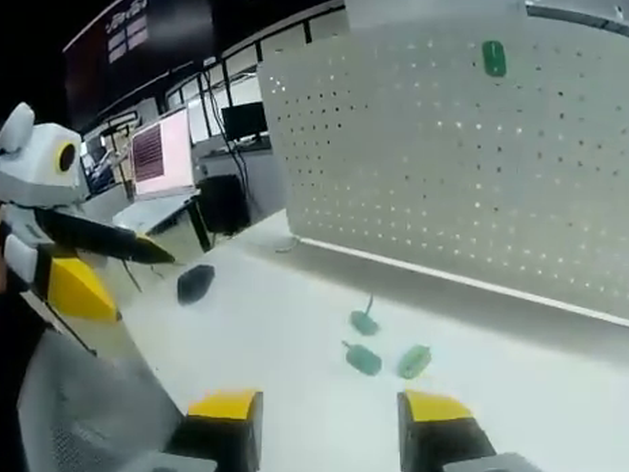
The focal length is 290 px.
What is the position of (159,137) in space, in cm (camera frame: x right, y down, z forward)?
(-46.0, -29.9, 73.0)

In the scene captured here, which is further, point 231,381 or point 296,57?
point 296,57

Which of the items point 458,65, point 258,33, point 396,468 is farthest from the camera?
point 258,33

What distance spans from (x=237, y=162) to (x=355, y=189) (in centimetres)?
244.8

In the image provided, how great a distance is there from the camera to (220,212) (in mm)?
2680

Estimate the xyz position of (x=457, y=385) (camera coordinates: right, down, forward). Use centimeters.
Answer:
(14.9, 15.4, 24.3)

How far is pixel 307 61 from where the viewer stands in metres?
0.393

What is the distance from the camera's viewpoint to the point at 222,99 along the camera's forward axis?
17.557 ft

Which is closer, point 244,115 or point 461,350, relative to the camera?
point 461,350

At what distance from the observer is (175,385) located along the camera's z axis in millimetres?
302

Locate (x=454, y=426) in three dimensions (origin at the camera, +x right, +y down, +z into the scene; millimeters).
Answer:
(41, 55, 62)

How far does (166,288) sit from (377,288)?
0.418m

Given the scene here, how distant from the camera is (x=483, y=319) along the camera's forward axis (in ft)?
1.039

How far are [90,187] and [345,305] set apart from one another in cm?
562.7

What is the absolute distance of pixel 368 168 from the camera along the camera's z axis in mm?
418

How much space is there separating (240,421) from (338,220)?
44.6 centimetres

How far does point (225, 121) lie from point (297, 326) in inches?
111.44

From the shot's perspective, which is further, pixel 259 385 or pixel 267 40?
pixel 267 40

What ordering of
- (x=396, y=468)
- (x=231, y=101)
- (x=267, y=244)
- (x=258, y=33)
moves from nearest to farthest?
(x=396, y=468)
(x=267, y=244)
(x=258, y=33)
(x=231, y=101)

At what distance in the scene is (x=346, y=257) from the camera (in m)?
0.518

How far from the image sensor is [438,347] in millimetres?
295

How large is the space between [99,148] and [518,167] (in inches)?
239.88

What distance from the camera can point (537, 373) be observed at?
8.60 inches
